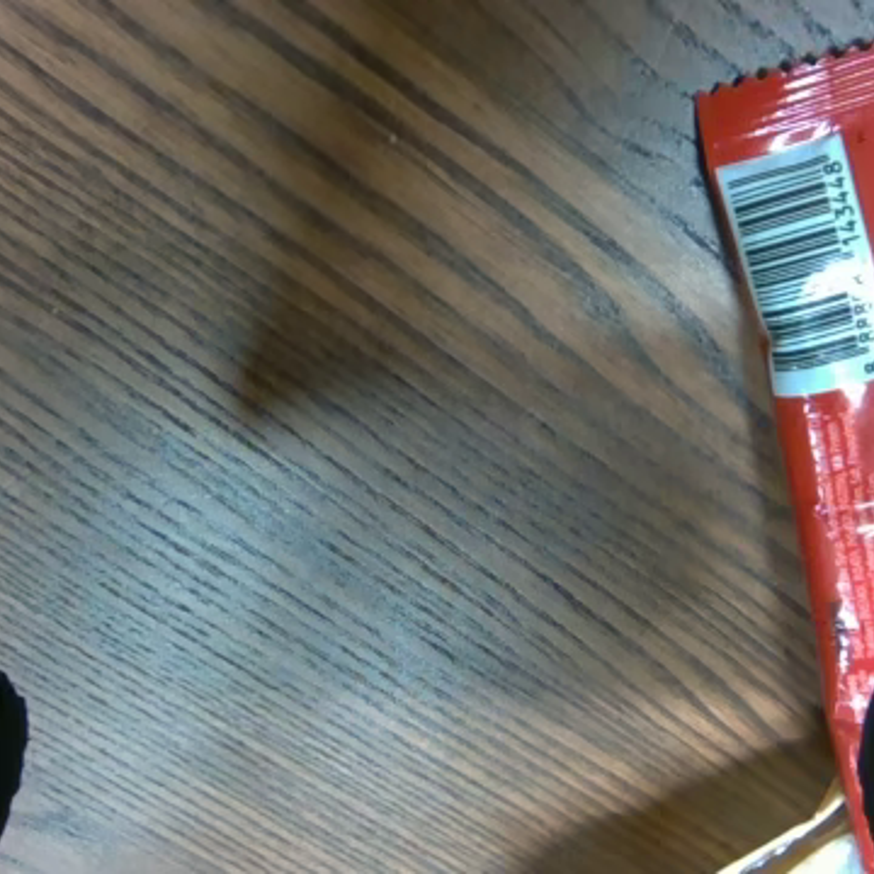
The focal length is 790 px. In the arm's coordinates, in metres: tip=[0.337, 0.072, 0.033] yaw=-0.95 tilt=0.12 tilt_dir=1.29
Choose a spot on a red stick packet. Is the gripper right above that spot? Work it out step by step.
Red stick packet: pixel (846, 142)
Spot straight below the gripper: (443, 554)
Gap right in the image ≈ 0.051 m
Gap up in the image ≈ 0.066 m
Image right, in the arm's axes = (cos(yaw), sin(yaw)) = (cos(-0.95), sin(-0.95)) = (0.582, -0.813)
Image up, in the arm's axes = (-sin(yaw), cos(yaw)) = (0.813, 0.582)
Move = gap right × image right + gap up × image up = 0.051 × (0.582, -0.813) + 0.066 × (0.813, 0.582) = (0.083, -0.003) m
Target = tip + move = (0.337, 0.072) + (0.083, -0.003) = (0.420, 0.069) m
Distance to move = √(0.083² + (-0.003)²) = 0.083 m
Lined up (within 0.02 m)? 0.083 ≥ 0.02, so no
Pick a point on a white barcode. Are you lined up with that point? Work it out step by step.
White barcode: pixel (792, 202)
Spot straight below the gripper: (443, 554)
Gap right in the image ≈ 0.045 m
Gap up in the image ≈ 0.058 m
Image right, in the arm's axes = (cos(yaw), sin(yaw)) = (cos(-0.95), sin(-0.95)) = (0.582, -0.813)
Image up, in the arm's axes = (-sin(yaw), cos(yaw)) = (0.813, 0.582)
Move = gap right × image right + gap up × image up = 0.045 × (0.582, -0.813) + 0.058 × (0.813, 0.582) = (0.073, -0.003) m
Target = tip + move = (0.337, 0.072) + (0.073, -0.003) = (0.410, 0.069) m
Distance to move = √(0.073² + (-0.003)²) = 0.073 m
Lined up (within 0.02 m)? 0.073 ≥ 0.02, so no
